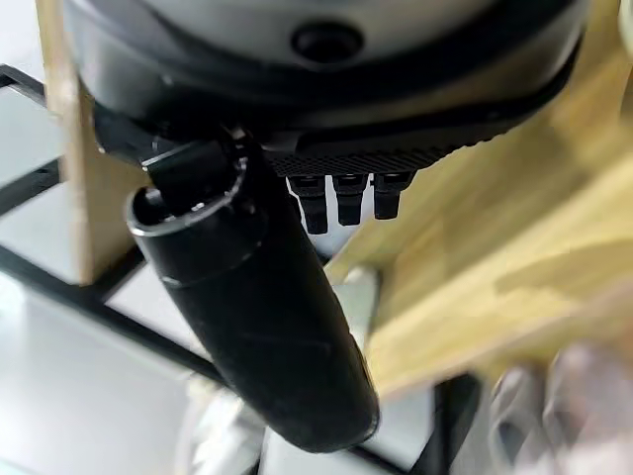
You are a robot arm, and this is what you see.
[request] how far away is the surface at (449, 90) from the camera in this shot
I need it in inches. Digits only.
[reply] 2.0
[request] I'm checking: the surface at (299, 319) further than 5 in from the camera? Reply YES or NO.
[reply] NO
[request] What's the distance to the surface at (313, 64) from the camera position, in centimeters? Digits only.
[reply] 4.7
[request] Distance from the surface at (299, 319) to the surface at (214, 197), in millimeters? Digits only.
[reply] 34
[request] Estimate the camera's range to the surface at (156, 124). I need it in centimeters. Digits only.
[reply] 5.6
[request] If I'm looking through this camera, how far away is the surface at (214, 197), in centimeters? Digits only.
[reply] 5.8
